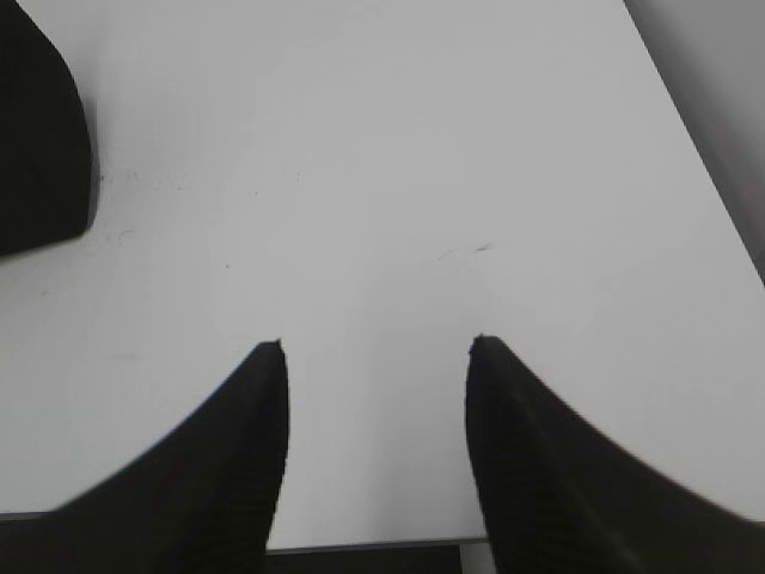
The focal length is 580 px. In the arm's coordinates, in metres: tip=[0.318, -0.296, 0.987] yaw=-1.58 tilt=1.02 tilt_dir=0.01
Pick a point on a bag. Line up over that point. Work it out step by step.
Bag: pixel (43, 144)
Going straight down, the gripper lands at: (388, 552)
Offset right in the picture ≈ -0.208 m
Offset up in the picture ≈ 0.226 m
Picture right, in the arm's axes = (cos(yaw), sin(yaw)) = (cos(-1.58), sin(-1.58)) = (-0.009, -1.000)
Picture up, in the arm's axes = (-sin(yaw), cos(yaw)) = (1.000, -0.009)
Move = offset right × picture right + offset up × picture up = -0.208 × (-0.009, -1.000) + 0.226 × (1.000, -0.009) = (0.228, 0.206) m
Goal = tip + move = (0.318, -0.296) + (0.228, 0.206) = (0.546, -0.090) m
Distance to move = √(0.228² + 0.206²) = 0.307 m
Lined up to begin with (within 0.02 m)? 0.307 ≥ 0.02, so no
